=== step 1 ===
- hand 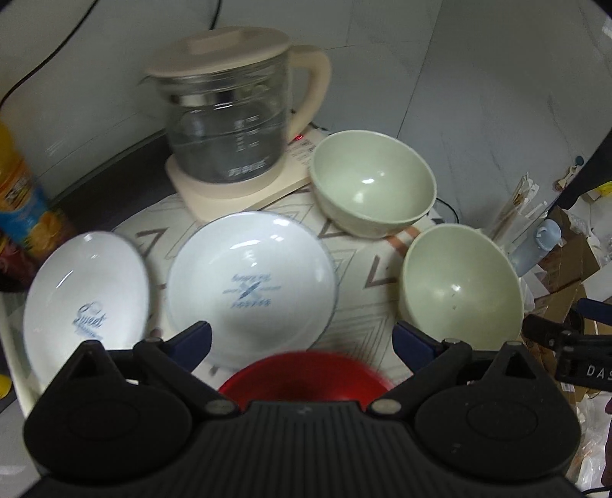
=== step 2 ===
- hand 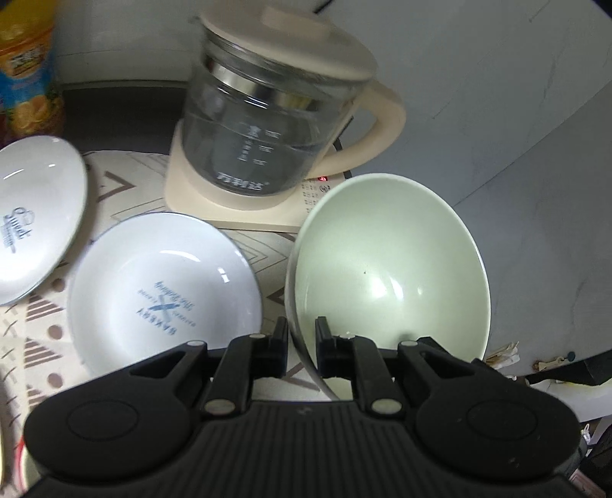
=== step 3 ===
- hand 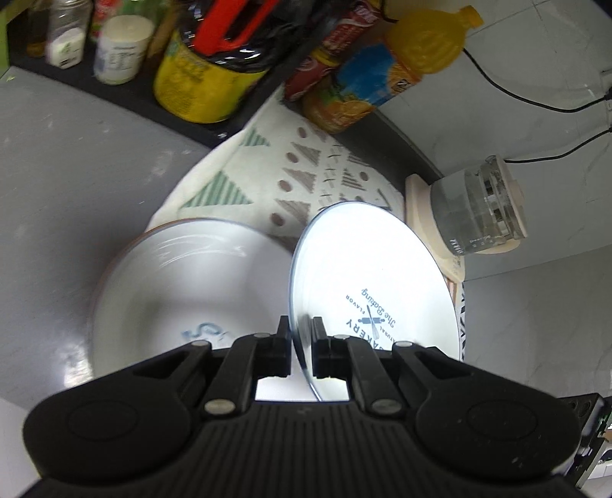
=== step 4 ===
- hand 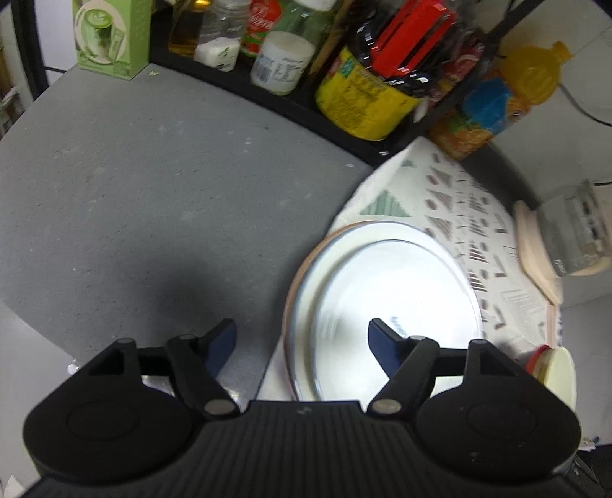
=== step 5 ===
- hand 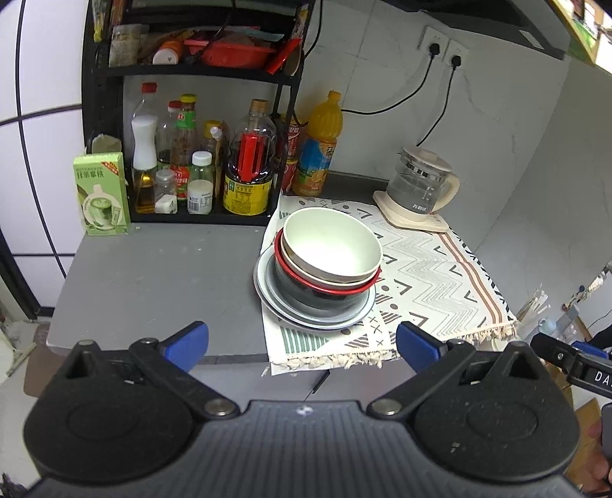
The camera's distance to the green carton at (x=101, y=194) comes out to 406mm.
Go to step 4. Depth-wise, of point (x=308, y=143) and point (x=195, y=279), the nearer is point (x=195, y=279).
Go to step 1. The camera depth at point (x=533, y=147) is 563mm.
